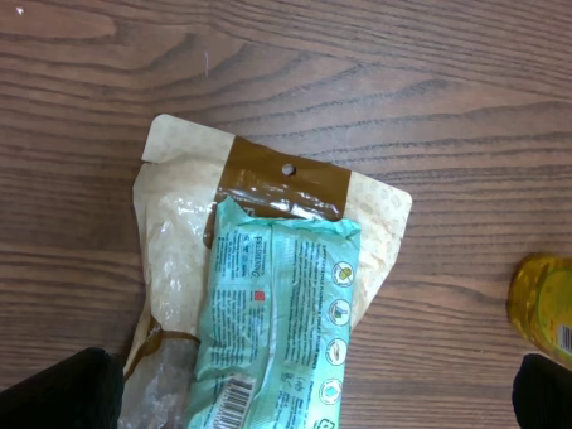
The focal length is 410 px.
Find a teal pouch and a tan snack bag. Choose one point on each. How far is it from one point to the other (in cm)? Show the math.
Teal pouch: at (281, 275), depth ≈ 20.0 cm
Tan snack bag: at (205, 165), depth ≈ 21.4 cm
Offset in the image plane ≈ 6.9 cm
Depth offset = 21.4 - 20.0 = 1.4 cm
Straight-line distance = sqrt(offset in the image plane^2 + depth offset^2) = sqrt(6.9^2 + 1.4^2) = 7.0 cm
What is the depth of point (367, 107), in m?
0.239
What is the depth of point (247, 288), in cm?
19.9
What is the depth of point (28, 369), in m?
0.227
